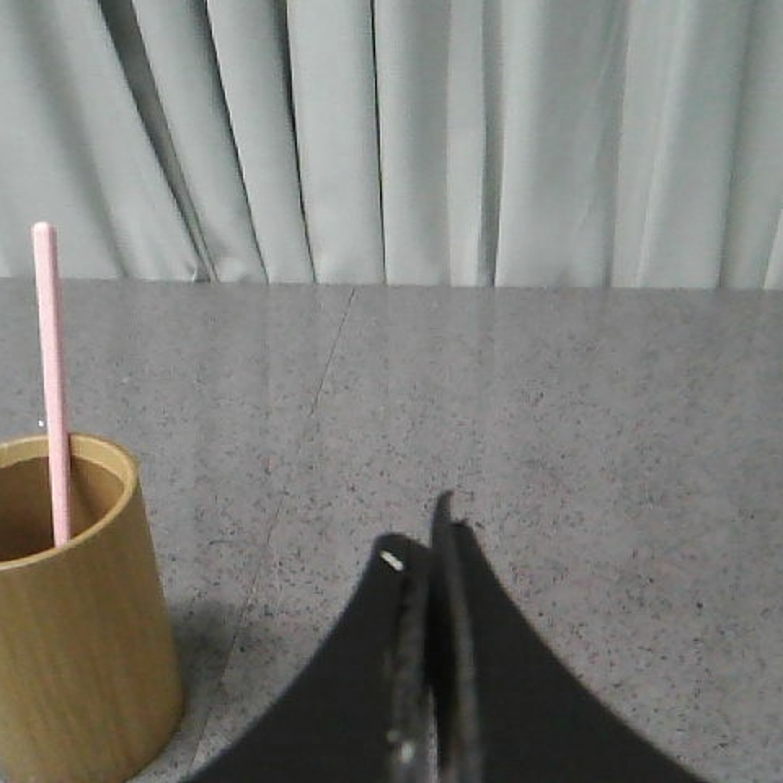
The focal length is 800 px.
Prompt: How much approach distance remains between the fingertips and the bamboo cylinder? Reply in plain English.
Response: 14.0 centimetres ahead.

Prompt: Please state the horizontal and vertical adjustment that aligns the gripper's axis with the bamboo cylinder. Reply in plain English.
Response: 13.0 centimetres left and 12.0 centimetres down in the gripper frame.

